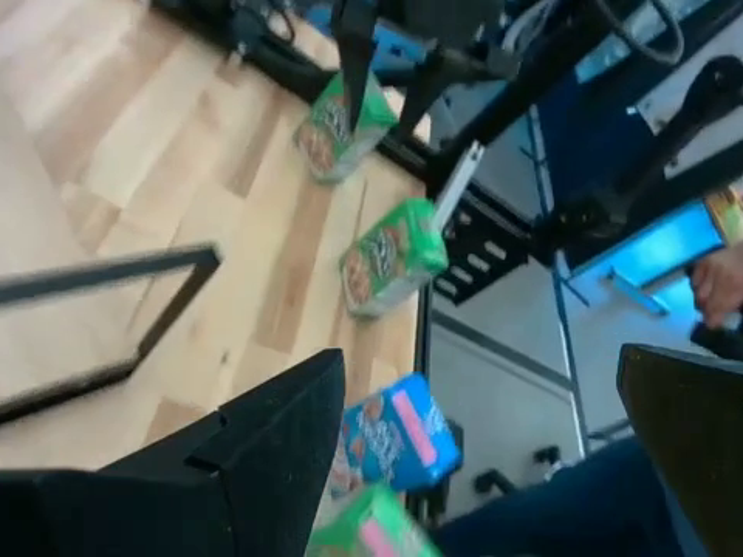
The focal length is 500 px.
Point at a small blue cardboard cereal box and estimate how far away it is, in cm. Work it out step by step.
Pixel: (401, 449)
Edges: (370, 399), (414, 487)
Apparent size = √((414 − 370)² + (487 − 399)²) = 98 px
Physical size ≈ 7.2 cm
Distance = focal length × physical size / apparent size = 500 × 7.2 / 98 = 36.7 cm
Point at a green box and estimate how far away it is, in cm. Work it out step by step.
Pixel: (332, 146)
Edges: (316, 101), (370, 150)
Apparent size = √((370 − 316)² + (150 − 101)²) = 73 px
Physical size ≈ 8.5 cm
Distance = focal length × physical size / apparent size = 500 × 8.5 / 73 = 58.2 cm
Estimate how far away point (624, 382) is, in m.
0.10
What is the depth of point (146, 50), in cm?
54.4
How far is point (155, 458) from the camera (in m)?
0.06
